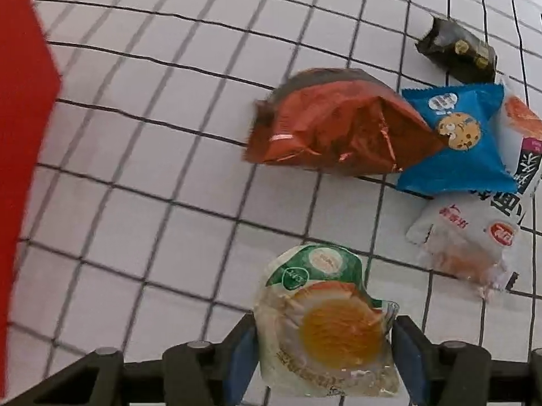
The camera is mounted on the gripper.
How far is the green packet from where the picture was taken in inches?
Answer:
approximately 5.1 inches
I'm about to grab the green packet. How wide is it in inches?
Answer:
approximately 1.8 inches
